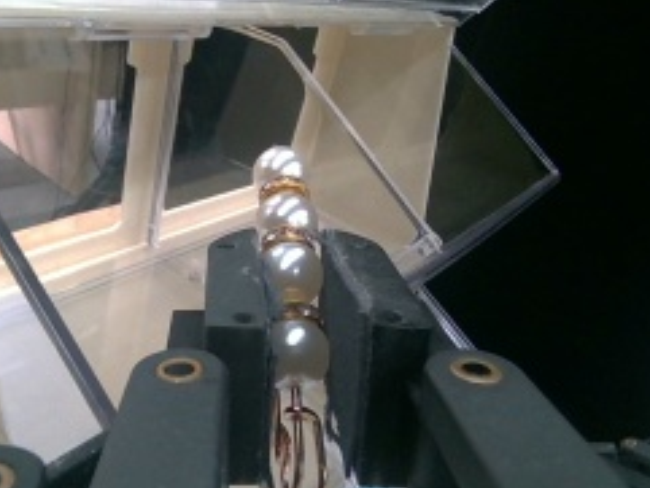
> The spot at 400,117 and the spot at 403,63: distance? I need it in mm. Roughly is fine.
27mm
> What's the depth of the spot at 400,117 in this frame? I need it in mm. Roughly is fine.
320mm
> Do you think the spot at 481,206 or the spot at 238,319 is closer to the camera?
the spot at 238,319
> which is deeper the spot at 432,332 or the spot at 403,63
the spot at 403,63
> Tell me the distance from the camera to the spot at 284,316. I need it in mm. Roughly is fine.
95mm
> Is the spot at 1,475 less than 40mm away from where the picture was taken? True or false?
false
